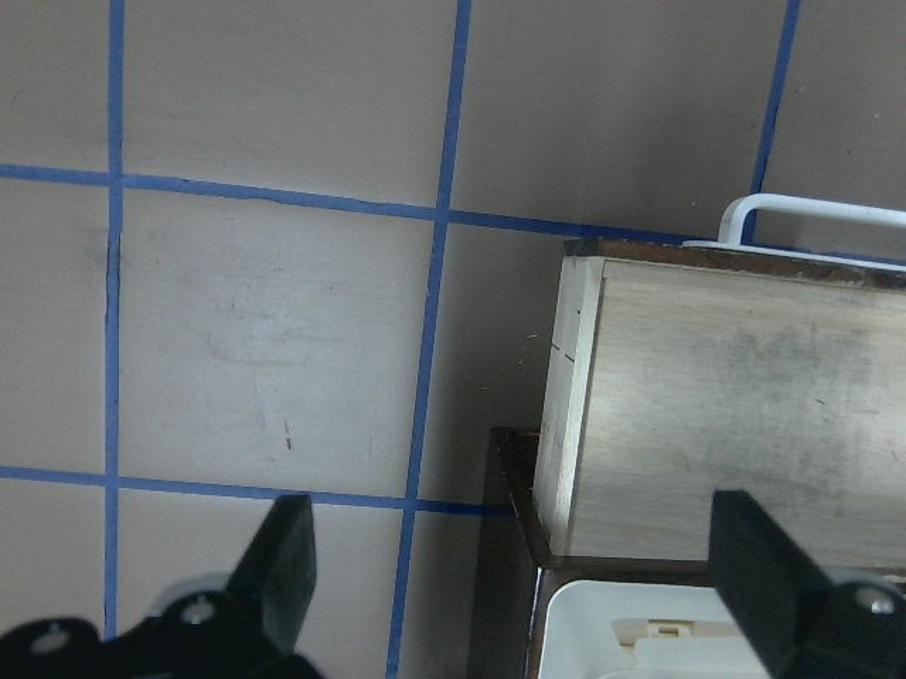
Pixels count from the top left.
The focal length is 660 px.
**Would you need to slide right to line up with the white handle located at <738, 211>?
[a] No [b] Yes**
[b] Yes

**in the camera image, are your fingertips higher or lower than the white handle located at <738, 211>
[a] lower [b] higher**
[a] lower

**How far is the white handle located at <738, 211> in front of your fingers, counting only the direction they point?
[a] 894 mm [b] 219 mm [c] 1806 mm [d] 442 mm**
[b] 219 mm

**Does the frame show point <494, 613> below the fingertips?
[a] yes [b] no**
[a] yes

